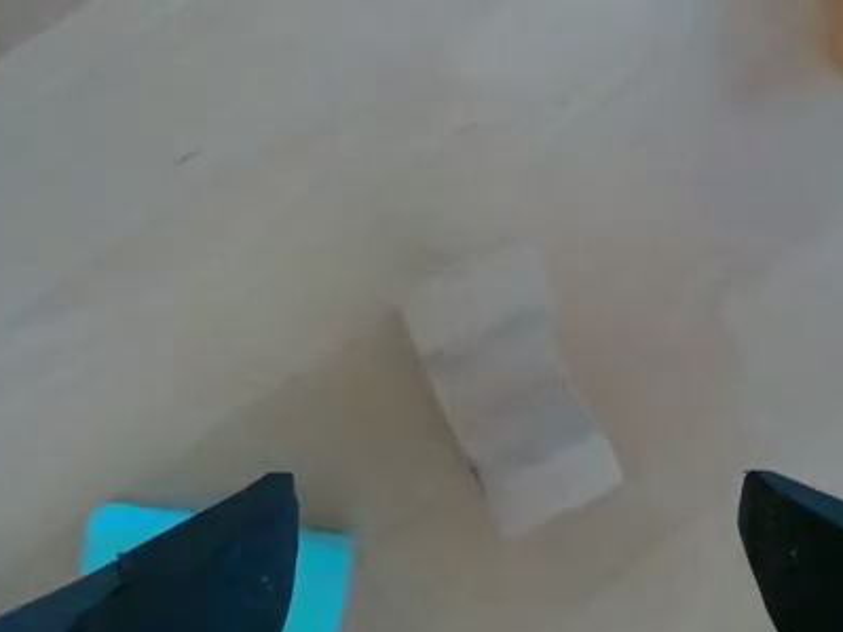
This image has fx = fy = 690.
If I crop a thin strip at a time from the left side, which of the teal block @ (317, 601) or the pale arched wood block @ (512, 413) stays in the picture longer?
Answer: the pale arched wood block
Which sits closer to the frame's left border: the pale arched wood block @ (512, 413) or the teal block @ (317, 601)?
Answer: the teal block
